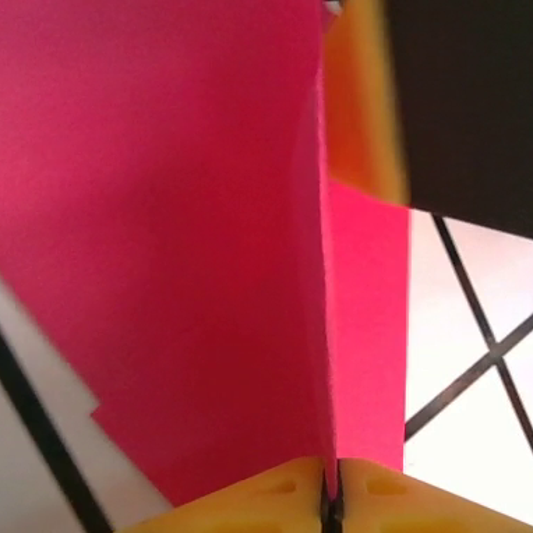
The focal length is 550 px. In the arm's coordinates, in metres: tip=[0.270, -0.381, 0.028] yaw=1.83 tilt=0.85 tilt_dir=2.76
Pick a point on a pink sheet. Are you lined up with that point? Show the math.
Pink sheet: at (106, 105)
Going straight down, the gripper lands at: (279, 469)
Error right in the picture ~ -0.038 m
Error up in the picture ~ 0.067 m
Picture right, in the arm's axes = (cos(yaw), sin(yaw)) = (cos(1.83), sin(1.83)) = (-0.256, 0.967)
Picture up, in the arm's axes = (-sin(yaw), cos(yaw)) = (-0.967, -0.256)
Move = error right * picture right + error up * picture up = -0.038 * (-0.256, 0.967) + 0.067 * (-0.967, -0.256) = (-0.055, -0.054) m
New position = tip + move = (0.270, -0.381) + (-0.055, -0.054) = (0.215, -0.435) m
Length of the move = sqrt((-0.055)**2 + (-0.054)**2) = 0.077 m
Lined up (within 0.02 m)? 0.077 >= 0.02, so no
